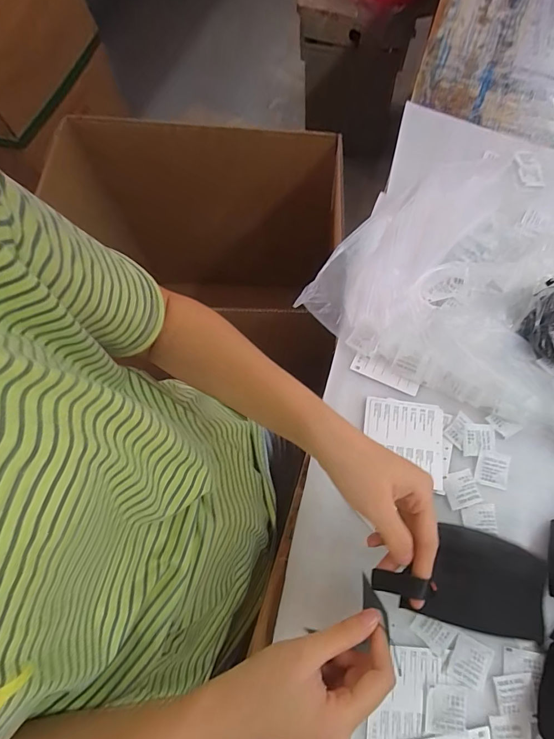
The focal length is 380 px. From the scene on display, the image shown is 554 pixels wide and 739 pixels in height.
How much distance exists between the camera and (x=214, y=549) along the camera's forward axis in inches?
13.53

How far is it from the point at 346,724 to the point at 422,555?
11.2 centimetres

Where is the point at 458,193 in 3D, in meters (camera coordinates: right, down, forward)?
(0.250, -0.232, 0.507)

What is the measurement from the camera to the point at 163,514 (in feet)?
1.011

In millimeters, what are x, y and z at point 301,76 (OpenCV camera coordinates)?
(172, -1501, 2178)

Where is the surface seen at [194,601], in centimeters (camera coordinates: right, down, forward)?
(-6.8, 20.8, 33.6)

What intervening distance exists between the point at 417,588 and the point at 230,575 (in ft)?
0.638

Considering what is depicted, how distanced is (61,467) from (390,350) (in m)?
0.361

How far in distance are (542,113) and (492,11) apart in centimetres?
30.3

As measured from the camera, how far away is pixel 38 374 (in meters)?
0.222

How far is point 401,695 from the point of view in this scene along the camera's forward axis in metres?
0.323

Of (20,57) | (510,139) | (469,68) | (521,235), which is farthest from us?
(20,57)

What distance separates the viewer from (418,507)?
0.256 meters

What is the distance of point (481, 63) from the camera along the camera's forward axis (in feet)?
2.518

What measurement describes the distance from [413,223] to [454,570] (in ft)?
1.360

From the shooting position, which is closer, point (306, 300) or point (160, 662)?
point (160, 662)

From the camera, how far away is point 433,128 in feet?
2.296

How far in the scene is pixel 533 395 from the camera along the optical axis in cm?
39.0

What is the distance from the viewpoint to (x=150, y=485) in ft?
0.945

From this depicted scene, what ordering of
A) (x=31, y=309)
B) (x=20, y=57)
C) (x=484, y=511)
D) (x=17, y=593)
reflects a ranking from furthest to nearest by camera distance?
(x=20, y=57) → (x=484, y=511) → (x=31, y=309) → (x=17, y=593)

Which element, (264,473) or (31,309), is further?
(264,473)
